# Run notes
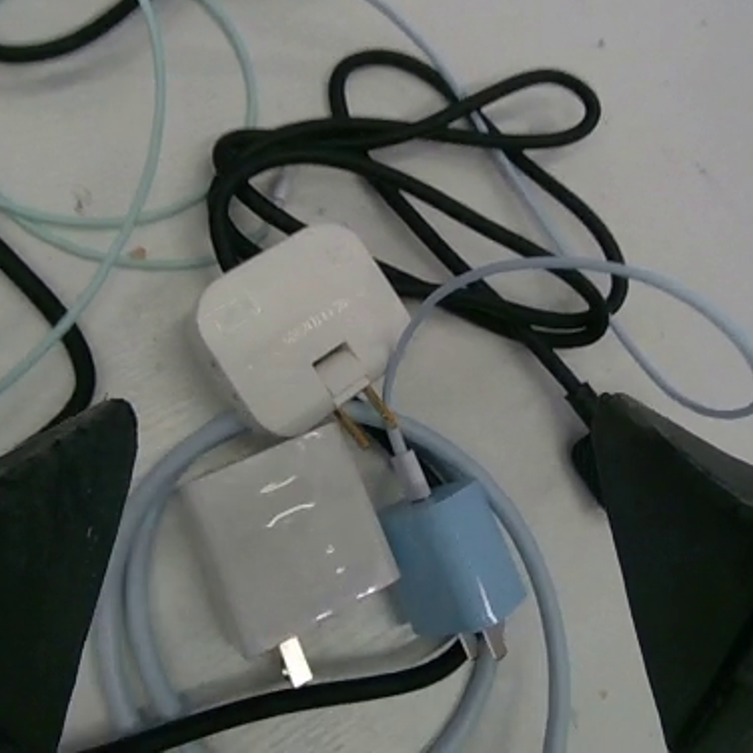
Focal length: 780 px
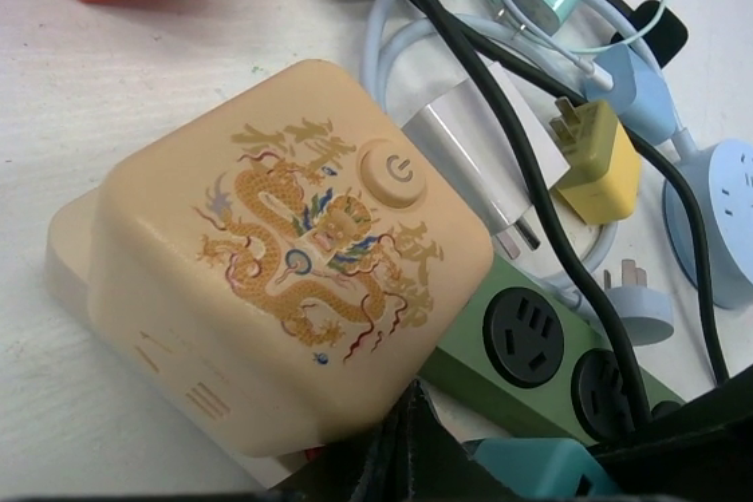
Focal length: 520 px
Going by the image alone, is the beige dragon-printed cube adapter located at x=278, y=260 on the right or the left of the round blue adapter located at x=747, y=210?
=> left
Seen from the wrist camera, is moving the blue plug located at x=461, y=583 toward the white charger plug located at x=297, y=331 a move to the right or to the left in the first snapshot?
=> left
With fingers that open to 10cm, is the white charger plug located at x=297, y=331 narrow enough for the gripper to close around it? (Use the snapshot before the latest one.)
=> Yes
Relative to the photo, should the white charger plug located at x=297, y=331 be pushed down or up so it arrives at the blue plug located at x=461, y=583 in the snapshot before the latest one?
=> down
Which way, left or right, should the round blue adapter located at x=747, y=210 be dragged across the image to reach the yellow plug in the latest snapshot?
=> left
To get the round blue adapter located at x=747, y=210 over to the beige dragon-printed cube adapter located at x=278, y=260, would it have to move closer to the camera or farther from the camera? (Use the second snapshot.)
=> closer
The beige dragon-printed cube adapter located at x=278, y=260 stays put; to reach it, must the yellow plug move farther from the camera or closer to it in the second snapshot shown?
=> closer
